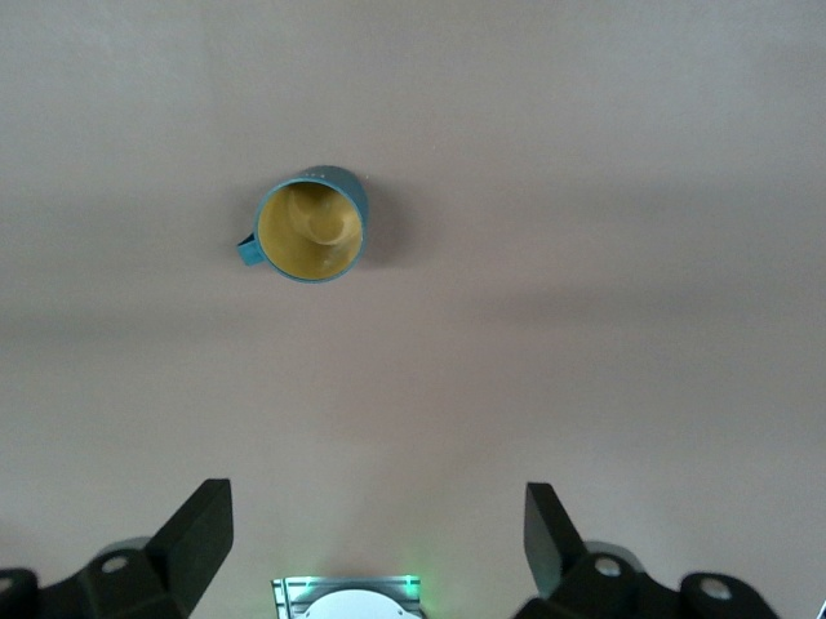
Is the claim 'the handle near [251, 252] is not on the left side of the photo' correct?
no

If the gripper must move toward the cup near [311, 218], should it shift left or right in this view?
left

